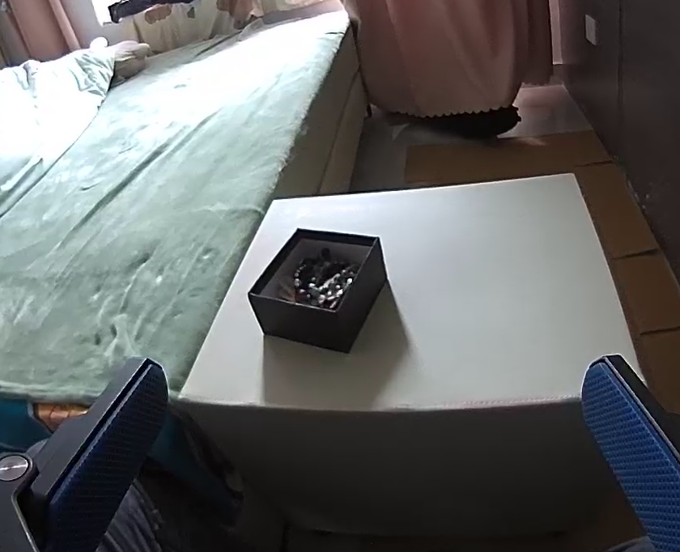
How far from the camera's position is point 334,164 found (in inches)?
48.84

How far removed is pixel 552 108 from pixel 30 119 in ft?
5.931

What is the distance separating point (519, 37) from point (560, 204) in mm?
1222

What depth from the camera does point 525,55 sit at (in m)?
1.535

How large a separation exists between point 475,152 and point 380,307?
1213mm

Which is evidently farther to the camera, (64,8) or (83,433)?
(64,8)

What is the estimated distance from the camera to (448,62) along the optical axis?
152.6 centimetres

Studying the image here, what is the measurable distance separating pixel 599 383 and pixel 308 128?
3.254 feet

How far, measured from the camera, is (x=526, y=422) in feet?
1.319

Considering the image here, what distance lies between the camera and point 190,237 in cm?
71.5

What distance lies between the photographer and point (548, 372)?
406mm

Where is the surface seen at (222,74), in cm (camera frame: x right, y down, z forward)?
(-36.4, -59.7, 138.9)

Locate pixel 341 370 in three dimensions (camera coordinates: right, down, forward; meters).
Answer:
(0.001, 0.091, 0.473)

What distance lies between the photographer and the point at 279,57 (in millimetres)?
1399

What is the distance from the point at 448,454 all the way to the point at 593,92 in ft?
4.851

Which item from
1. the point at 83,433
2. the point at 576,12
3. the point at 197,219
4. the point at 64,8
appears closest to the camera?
the point at 83,433

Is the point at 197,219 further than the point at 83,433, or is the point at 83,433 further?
the point at 197,219

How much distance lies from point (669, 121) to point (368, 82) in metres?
1.114

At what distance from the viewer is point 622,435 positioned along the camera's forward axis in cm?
9.1

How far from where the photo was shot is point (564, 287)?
0.477 meters

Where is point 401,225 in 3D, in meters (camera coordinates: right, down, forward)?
(0.078, -0.064, 0.625)

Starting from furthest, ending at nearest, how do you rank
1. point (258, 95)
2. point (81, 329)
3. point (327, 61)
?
point (327, 61), point (258, 95), point (81, 329)

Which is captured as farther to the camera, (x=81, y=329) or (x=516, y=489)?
(x=81, y=329)
